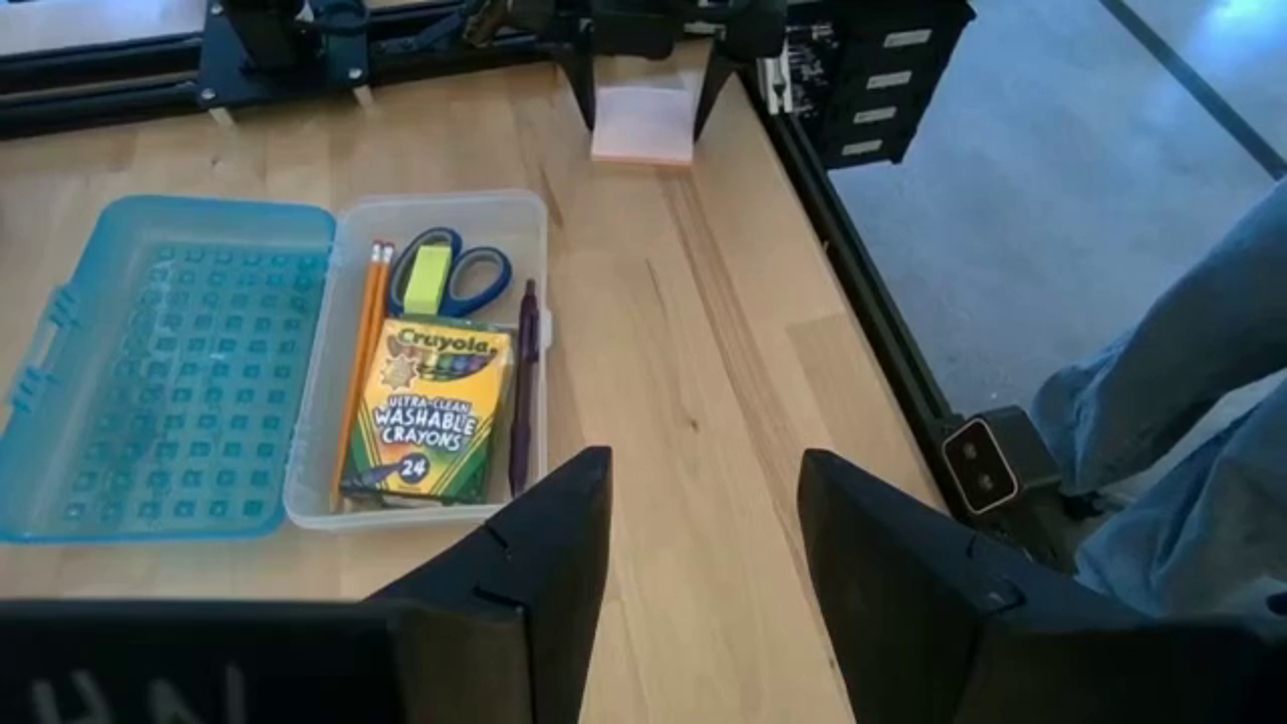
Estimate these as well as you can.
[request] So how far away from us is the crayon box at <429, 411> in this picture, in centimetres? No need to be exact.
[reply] Approx. 35 centimetres
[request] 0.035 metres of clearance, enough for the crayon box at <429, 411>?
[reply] No
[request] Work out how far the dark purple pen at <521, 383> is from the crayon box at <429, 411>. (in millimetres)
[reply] Approx. 55 millimetres
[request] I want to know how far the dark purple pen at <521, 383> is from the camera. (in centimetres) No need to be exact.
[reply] Approx. 38 centimetres
